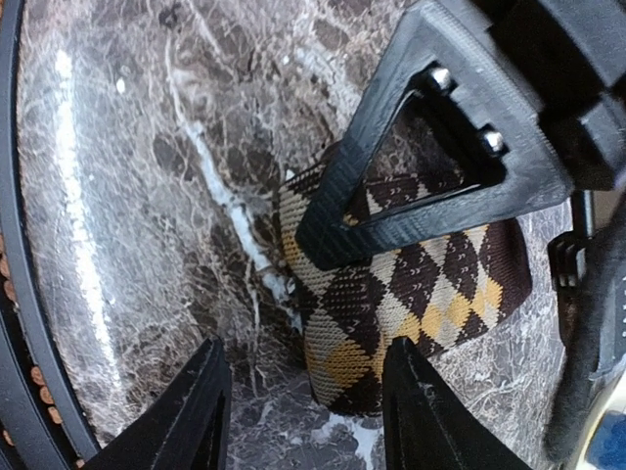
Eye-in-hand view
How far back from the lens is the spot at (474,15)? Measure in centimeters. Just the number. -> 6.5
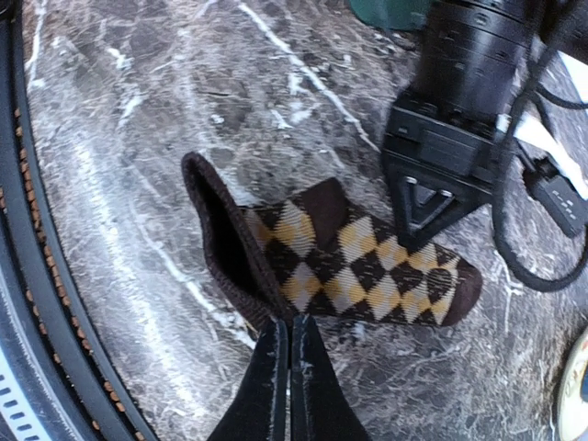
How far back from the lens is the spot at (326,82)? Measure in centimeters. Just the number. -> 23.1
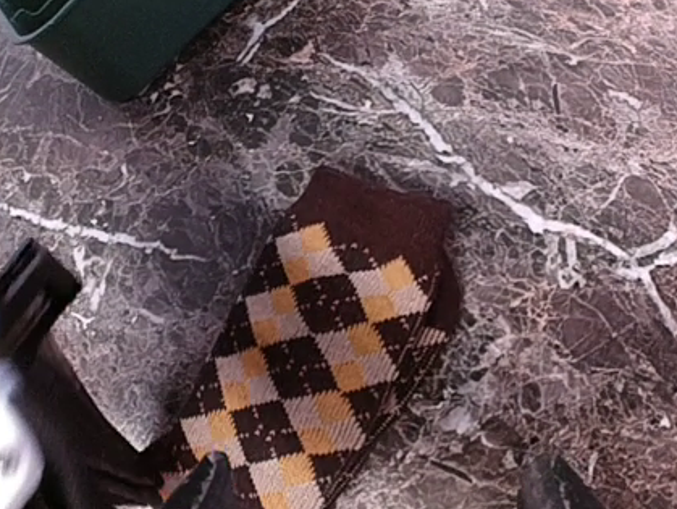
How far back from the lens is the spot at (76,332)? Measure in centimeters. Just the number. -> 27.2
